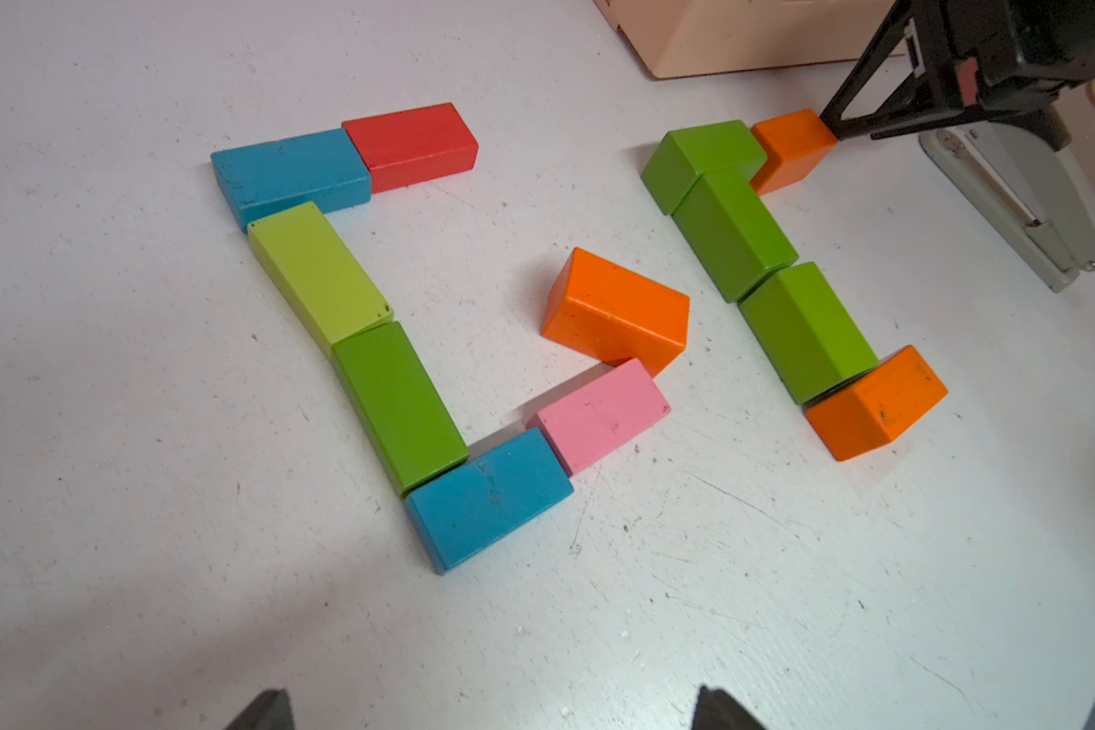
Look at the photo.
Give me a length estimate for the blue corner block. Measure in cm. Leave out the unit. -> 6.0
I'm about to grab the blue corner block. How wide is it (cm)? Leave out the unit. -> 2.9
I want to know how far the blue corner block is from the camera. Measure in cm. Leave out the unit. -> 18.7
